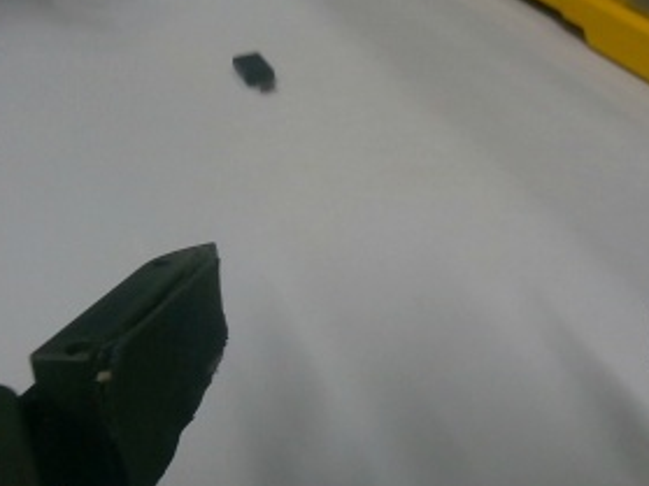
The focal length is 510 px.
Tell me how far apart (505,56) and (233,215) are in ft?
0.611

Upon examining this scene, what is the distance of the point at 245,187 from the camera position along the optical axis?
20.4 cm

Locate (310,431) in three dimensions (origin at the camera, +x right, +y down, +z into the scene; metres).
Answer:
(-0.003, 0.051, 0.139)

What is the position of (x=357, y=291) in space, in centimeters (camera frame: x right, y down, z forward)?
(1.1, 1.6, 16.9)

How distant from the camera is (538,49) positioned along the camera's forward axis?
283mm

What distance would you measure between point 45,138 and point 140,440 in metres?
0.194

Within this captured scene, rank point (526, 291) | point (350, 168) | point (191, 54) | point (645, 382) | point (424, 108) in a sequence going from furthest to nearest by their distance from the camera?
point (191, 54)
point (424, 108)
point (350, 168)
point (526, 291)
point (645, 382)

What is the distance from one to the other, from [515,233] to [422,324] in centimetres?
5.7

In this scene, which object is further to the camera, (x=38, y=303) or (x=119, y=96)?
(x=119, y=96)

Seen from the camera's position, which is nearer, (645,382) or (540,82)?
(645,382)

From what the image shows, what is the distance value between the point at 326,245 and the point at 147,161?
86 millimetres

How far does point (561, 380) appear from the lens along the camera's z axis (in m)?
0.146

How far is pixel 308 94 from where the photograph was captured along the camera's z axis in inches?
9.82

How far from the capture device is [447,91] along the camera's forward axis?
25.2 centimetres

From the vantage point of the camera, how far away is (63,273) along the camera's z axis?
17.7 cm

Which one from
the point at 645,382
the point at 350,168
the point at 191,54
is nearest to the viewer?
the point at 645,382

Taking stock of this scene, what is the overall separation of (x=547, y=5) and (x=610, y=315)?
0.822ft

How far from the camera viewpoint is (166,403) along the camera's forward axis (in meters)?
0.075

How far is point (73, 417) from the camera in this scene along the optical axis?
0.065 meters

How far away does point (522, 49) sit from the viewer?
28.3cm

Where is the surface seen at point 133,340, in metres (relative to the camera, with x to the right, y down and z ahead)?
(-0.024, 0.013, 0.069)

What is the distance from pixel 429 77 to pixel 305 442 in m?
0.196

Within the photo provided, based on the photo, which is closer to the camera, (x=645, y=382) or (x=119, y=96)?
(x=645, y=382)
